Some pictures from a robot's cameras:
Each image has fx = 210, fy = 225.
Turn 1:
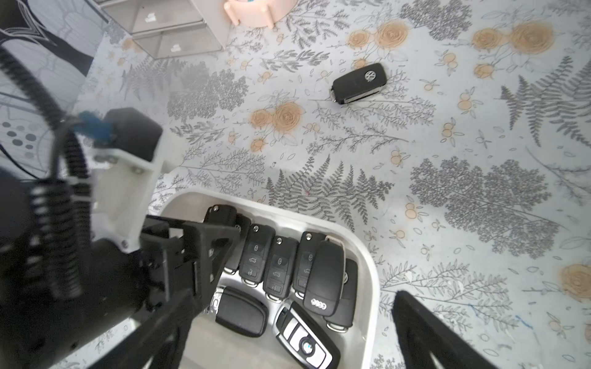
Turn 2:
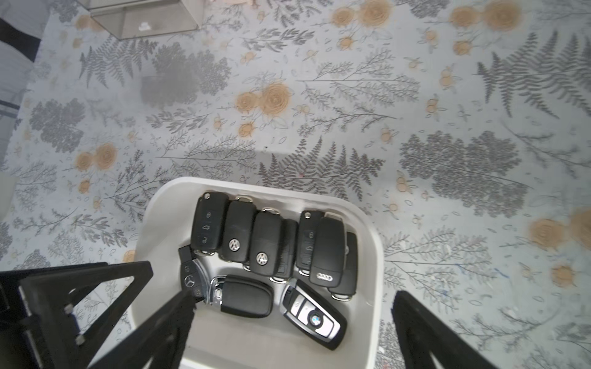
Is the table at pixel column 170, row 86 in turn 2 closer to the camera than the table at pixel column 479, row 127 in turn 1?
no

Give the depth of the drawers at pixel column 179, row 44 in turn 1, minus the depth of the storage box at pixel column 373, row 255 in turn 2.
16.2 centimetres

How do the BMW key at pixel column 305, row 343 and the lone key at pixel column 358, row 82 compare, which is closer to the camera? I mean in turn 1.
the BMW key

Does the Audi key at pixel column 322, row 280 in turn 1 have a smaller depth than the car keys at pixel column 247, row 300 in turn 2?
yes

